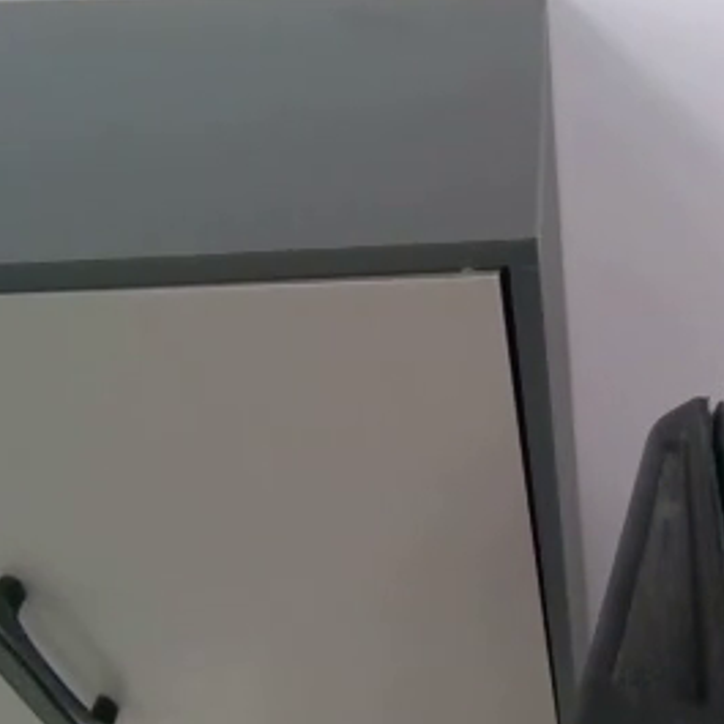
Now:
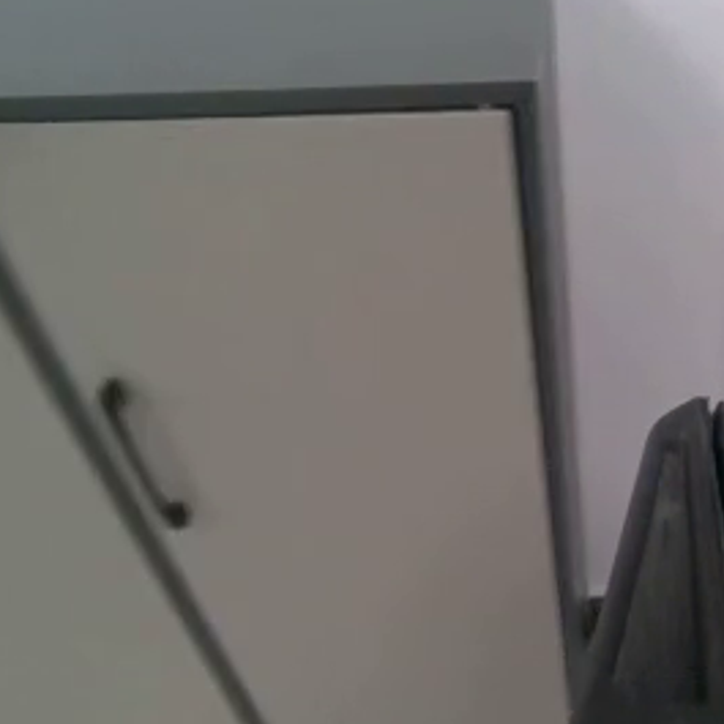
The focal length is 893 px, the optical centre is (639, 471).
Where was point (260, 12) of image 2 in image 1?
[183, 116]
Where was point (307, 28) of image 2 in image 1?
[239, 143]
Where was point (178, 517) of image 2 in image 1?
[106, 715]
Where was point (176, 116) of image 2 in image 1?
[56, 281]
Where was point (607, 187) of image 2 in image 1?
[617, 271]
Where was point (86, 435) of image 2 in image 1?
out of view
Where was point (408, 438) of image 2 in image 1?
[381, 626]
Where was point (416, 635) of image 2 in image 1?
out of view
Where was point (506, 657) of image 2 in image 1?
out of view
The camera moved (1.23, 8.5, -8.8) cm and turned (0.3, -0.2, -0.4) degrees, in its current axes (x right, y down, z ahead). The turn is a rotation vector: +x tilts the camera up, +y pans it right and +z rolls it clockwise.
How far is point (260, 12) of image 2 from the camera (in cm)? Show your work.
In image 1: (183, 116)
Lens distortion: small
With the camera's turn undone = (183, 116) rotated by (-0.3, 0.2, 0.4) degrees = (190, 119)
Shift in y = 119 - 12 = 107 px
Pixels from centre = 119 - 471 = -352 px
Depth = (focal length * move down - pixels from centre * move ahead) / shift = (893 * 8.5 - (-352) * (-8.8)) / 107 = (7590.5 - 3097.6) / 107 = 4492.9 / 107 = 42.0 cm
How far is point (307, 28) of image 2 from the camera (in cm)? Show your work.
In image 1: (239, 143)
Lens distortion: small
With the camera's turn undone = (239, 143) rotated by (-0.3, 0.2, 0.4) degrees = (246, 146)
Shift in y = 146 - 28 = 118 px
Pixels from centre = 146 - 471 = -325 px
Depth = (focal length * move down - pixels from centre * move ahead) / shift = (893 * 8.5 - (-325) * (-8.8)) / 118 = (7590.5 - 2860) / 118 = 4730.5 / 118 = 40.1 cm
